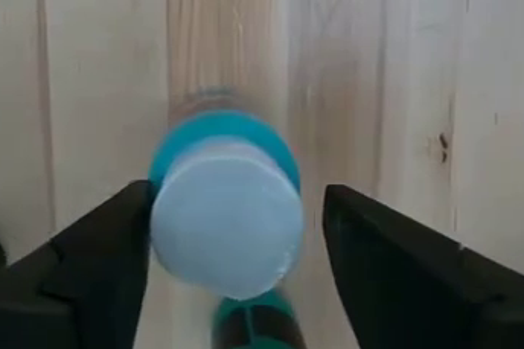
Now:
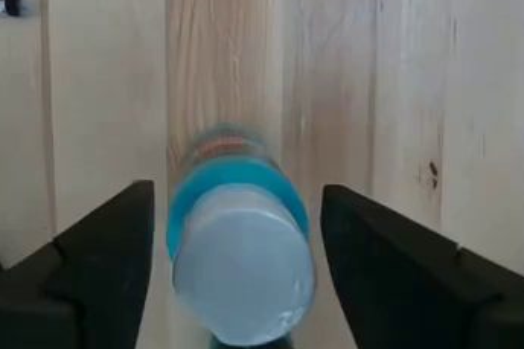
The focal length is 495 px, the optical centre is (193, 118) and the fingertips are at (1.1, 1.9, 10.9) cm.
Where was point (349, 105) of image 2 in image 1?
[357, 73]
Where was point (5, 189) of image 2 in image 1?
[1, 163]
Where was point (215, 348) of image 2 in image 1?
[218, 322]
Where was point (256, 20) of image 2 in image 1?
out of view
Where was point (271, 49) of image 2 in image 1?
[276, 16]
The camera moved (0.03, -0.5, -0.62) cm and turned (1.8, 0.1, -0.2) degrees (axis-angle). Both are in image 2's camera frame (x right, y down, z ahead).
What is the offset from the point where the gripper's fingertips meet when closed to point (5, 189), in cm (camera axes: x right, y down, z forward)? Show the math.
Match in image 1: (1, 163)
Lens distortion: small
Without the rotation = (1, 163) rotated by (-1.8, -0.1, 0.2) degrees = (-1, 178)
Disparity in y = 178 − 189 = -11 px
Pixels from centre = 178 − 118 = 60 px
Depth = (focal length × move down − pixels from centre × move ahead) / disparity = (495 × (-0.5) − 60 × (-0.62)) / (-11) = (-247.5 − (-37.2)) / (-11) = -210.3 / (-11) = 19.1 cm
Right of the camera = (x − centre x) × depth / focal length = (5 − 193) × 19.1 / 495 = -7.3 cm
Down from the camera = (y − centre y) × depth / focal length = (189 − 118) × 19.1 / 495 = 2.7 cm
Offset = (right, down, depth) − fingertips = (-7.3, 2.7, 19.1) − (1.1, 1.9, 10.9) = (-8.4, 0.8, 8.2) cm
Between the fingers? no
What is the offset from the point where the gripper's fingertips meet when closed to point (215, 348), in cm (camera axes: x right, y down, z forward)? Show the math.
Match in image 1: (218, 322)
Lens distortion: small
Without the rotation = (218, 322) rotated by (-1.8, -0.1, 0.2) degrees = (217, 341)
Disparity in y = 341 − 348 = -7 px, too small to triangulate
Depth by eye ≈ 19.0 cm
Right of the camera = (x − centre x) × depth / focal length = (215 − 193) × 19.0 / 495 = 0.8 cm
Down from the camera = (y − centre y) × depth / focal length = (348 − 118) × 19.0 / 495 = 8.8 cm
Offset = (right, down, depth) − fingertips = (0.8, 8.8, 19.0) − (1.1, 1.9, 10.9) = (-0.3, 6.9, 8.1) cm
Between the fingers? no
